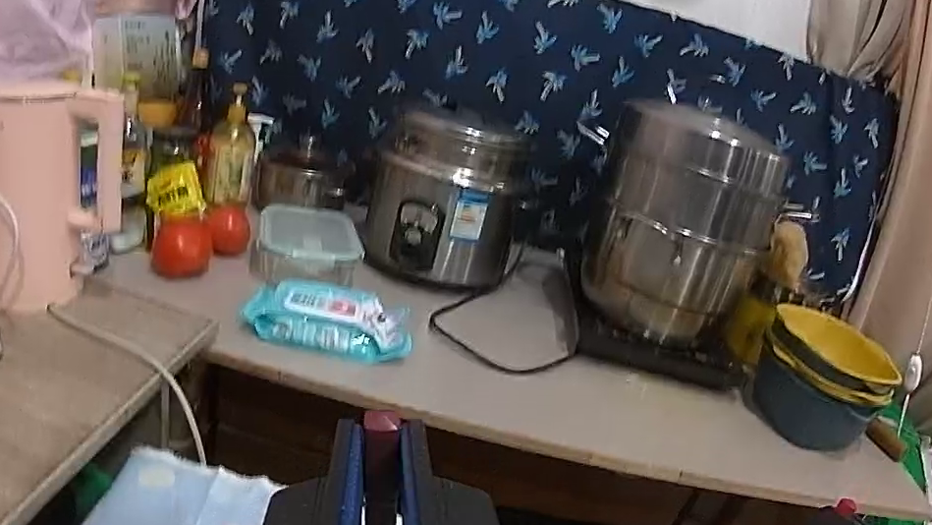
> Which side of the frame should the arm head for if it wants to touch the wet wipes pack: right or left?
left
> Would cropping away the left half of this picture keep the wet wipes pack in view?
no
